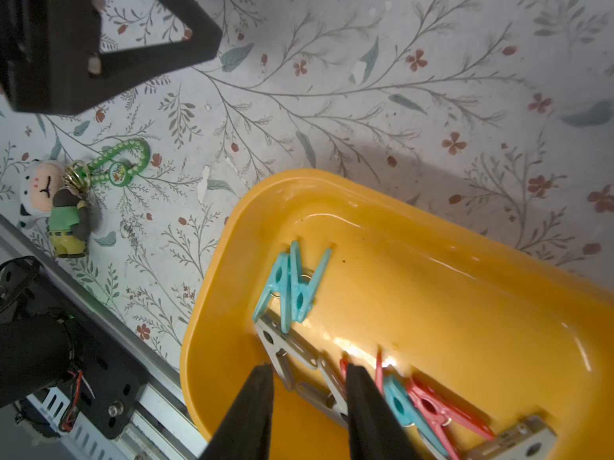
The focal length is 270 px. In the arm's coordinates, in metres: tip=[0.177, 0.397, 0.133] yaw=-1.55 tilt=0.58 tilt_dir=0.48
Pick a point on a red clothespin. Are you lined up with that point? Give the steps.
Red clothespin: at (438, 412)
Where the gripper would land: (349, 312)
Offset right in the picture ~ 0.061 m
Offset up in the picture ~ -0.057 m
Picture right, in the arm's axes = (cos(yaw), sin(yaw)) = (cos(-1.55), sin(-1.55)) = (0.021, -1.000)
Picture up, in the arm's axes = (-sin(yaw), cos(yaw)) = (1.000, 0.021)
Move = offset right * picture right + offset up * picture up = 0.061 * (0.021, -1.000) + (-0.057) * (1.000, 0.021) = (-0.056, -0.062) m
Goal = tip + move = (0.177, 0.397) + (-0.056, -0.062) = (0.121, 0.335) m
Distance to move = sqrt((-0.056)**2 + (-0.062)**2) = 0.084 m
Lined up (within 0.02 m)? 0.084 >= 0.02, so no
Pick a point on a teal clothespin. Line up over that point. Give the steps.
Teal clothespin: at (407, 414)
Where the gripper would land: (349, 312)
Offset right in the picture ~ 0.041 m
Offset up in the picture ~ -0.062 m
Picture right, in the arm's axes = (cos(yaw), sin(yaw)) = (cos(-1.55), sin(-1.55)) = (0.021, -1.000)
Picture up, in the arm's axes = (-sin(yaw), cos(yaw)) = (1.000, 0.021)
Move = offset right * picture right + offset up * picture up = 0.041 * (0.021, -1.000) + (-0.062) * (1.000, 0.021) = (-0.061, -0.042) m
Goal = tip + move = (0.177, 0.397) + (-0.061, -0.042) = (0.116, 0.355) m
Distance to move = sqrt((-0.061)**2 + (-0.042)**2) = 0.074 m
Lined up already (within 0.02 m)? 0.074 >= 0.02, so no
